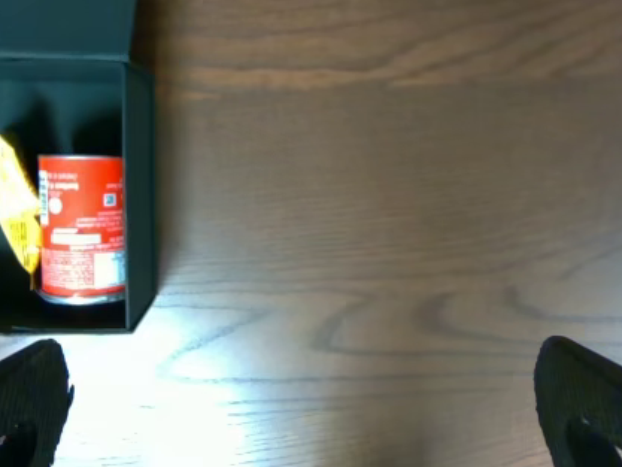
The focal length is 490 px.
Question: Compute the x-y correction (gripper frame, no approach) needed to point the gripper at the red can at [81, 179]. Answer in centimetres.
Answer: It's 14.3cm left and 5.1cm down.

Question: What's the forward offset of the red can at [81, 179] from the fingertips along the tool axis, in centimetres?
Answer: That'd be 22.5cm.

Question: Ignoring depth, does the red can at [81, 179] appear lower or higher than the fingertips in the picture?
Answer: The red can at [81, 179] is higher in the picture.

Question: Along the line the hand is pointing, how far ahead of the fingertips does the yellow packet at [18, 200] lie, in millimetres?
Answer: Close to 239mm.

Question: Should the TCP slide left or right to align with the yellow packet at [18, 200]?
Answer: The answer is left.

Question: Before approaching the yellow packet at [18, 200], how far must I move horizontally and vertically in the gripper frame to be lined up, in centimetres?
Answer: Move 19.8cm left and 7.4cm down.

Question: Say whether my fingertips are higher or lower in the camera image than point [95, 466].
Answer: In the camera image, the fingertips appear higher than point [95, 466].

